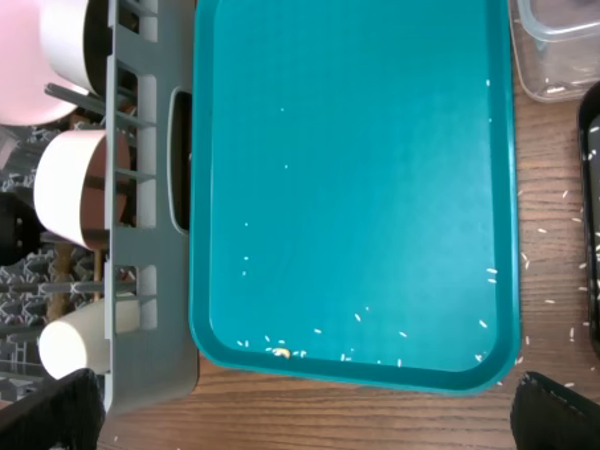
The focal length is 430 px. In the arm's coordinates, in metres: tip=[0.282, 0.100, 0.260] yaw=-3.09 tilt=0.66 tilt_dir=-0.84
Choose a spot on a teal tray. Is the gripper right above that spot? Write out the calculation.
Teal tray: pixel (354, 197)
Spot straight below the gripper: (455, 303)
Offset right in the picture ≈ -0.084 m
Offset up in the picture ≈ 0.088 m
Picture right, in the arm's axes = (cos(yaw), sin(yaw)) = (cos(-3.09), sin(-3.09)) = (-0.999, -0.052)
Picture up, in the arm's axes = (-sin(yaw), cos(yaw)) = (0.052, -0.999)
Move = offset right * picture right + offset up * picture up = -0.084 * (-0.999, -0.052) + 0.088 * (0.052, -0.999) = (0.088, -0.084) m
Target = tip + move = (0.282, 0.100) + (0.088, -0.084) = (0.370, 0.016) m
Distance to move = sqrt(0.088^2 + (-0.084)^2) = 0.122 m
Lined up (within 0.02 m)? 0.122 >= 0.02, so no
